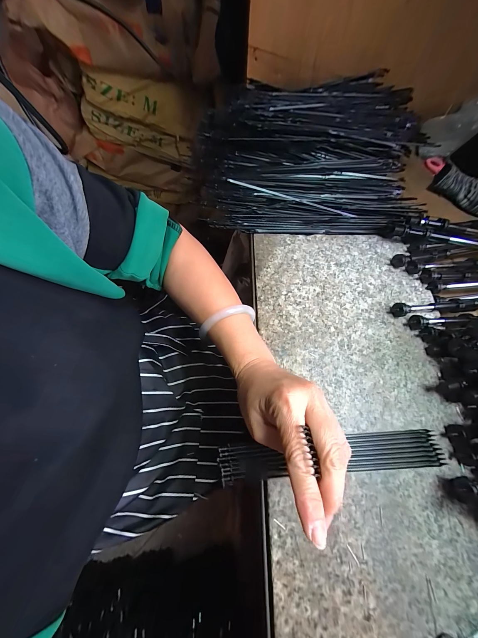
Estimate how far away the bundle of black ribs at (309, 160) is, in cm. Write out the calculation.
Edge pixels: (196, 142), (425, 142)
True size ≈ 39.1 cm
Size in the image = 425 − 196 = 229 px
Focal length ≈ 230 px
Distance = focal length × true size / size in the image = 230 × 39.1 / 229 = 39.3 cm
